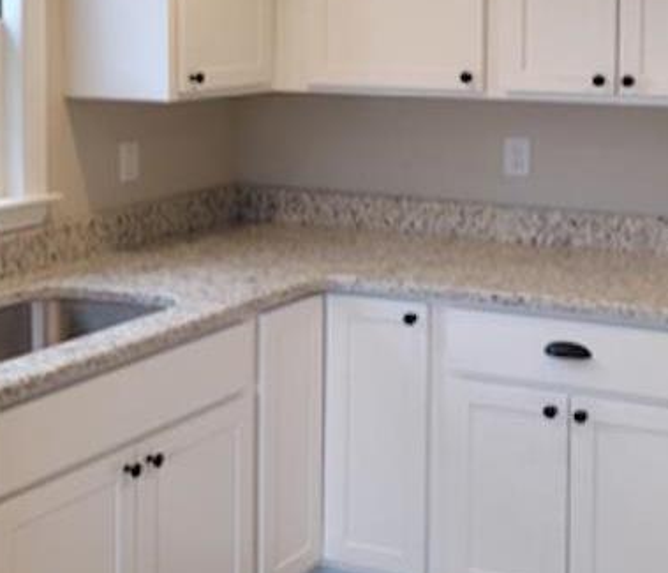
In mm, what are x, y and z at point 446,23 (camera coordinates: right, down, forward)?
(291, -679, 3856)

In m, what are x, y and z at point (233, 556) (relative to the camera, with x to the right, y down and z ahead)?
(-0.23, 0.62, 3.53)

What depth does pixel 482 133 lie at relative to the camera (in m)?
4.19

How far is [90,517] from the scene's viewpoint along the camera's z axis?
304cm

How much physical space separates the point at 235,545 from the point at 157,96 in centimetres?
110

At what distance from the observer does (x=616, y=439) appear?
3439mm

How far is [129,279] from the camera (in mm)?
3668

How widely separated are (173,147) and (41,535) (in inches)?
64.8

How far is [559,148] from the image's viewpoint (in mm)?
4092

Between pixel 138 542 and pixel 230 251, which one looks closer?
pixel 138 542

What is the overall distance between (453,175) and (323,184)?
1.41ft

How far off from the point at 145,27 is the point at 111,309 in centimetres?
71

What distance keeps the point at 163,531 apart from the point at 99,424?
1.16 feet

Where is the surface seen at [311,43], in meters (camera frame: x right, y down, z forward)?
(-0.06, -0.66, 4.06)

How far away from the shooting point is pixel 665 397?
11.0ft

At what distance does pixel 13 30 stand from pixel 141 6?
1.05 feet

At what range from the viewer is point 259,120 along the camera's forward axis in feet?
15.0

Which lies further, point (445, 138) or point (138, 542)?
point (445, 138)

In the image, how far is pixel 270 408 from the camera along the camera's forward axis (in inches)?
143

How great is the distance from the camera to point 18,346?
355 cm
